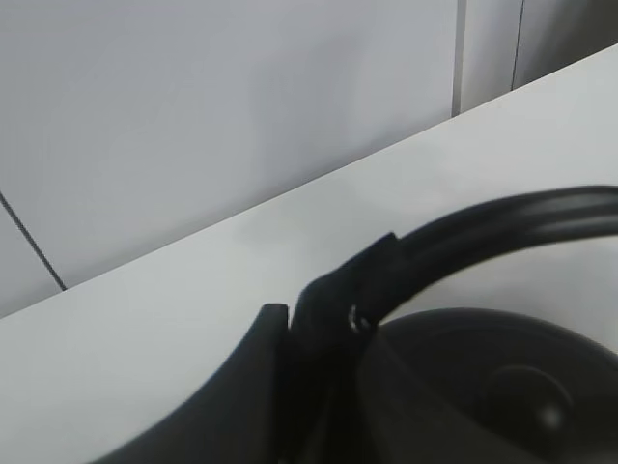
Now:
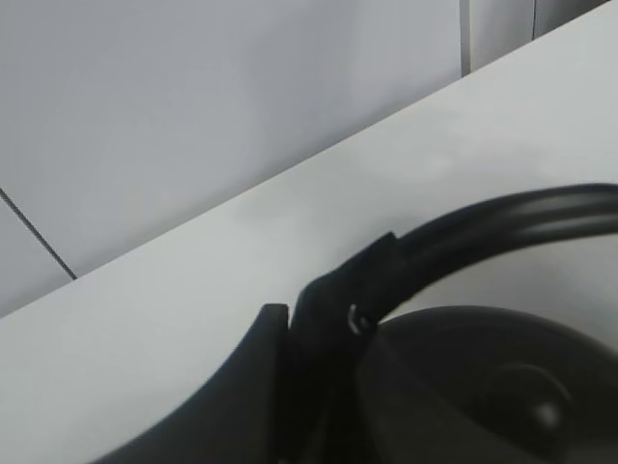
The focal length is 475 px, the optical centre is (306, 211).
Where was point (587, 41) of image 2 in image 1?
[569, 92]
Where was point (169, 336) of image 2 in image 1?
[167, 352]
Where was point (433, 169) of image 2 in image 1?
[428, 202]
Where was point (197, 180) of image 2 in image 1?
[197, 197]
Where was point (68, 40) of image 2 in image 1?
[90, 52]
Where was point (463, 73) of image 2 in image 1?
[453, 113]
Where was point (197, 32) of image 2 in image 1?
[214, 55]
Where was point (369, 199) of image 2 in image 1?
[367, 227]
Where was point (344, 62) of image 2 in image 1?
[347, 94]
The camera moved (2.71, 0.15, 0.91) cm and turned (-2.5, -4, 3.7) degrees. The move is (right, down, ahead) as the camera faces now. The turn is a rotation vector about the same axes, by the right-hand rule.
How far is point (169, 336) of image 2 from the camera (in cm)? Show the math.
Match in image 1: (167, 352)
Lens distortion: small
With the camera's turn undone = (167, 352) rotated by (2.5, 4, -3.7) degrees = (212, 335)
Parallax in x = 212 - 169 = 43 px
Pixels from centre = 212 - 306 = -94 px
Depth = (focal length * move right - pixels from centre * move ahead) / parallax = (475 * 2.71 - (-94) * 0.91) / 43 = (1287.25 - (-85.54)) / 43 = 1372.79 / 43 = 31.9 cm
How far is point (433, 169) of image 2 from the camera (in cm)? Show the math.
Match in image 1: (428, 202)
Lens distortion: small
With the camera's turn undone = (428, 202) rotated by (2.5, 4, -3.7) degrees = (463, 172)
Parallax in x = 463 - 433 = 30 px
Pixels from centre = 463 - 306 = 157 px
Depth = (focal length * move right - pixels from centre * move ahead) / parallax = (475 * 2.71 - 157 * 0.91) / 30 = (1287.25 - 142.87) / 30 = 1144.38 / 30 = 38.1 cm
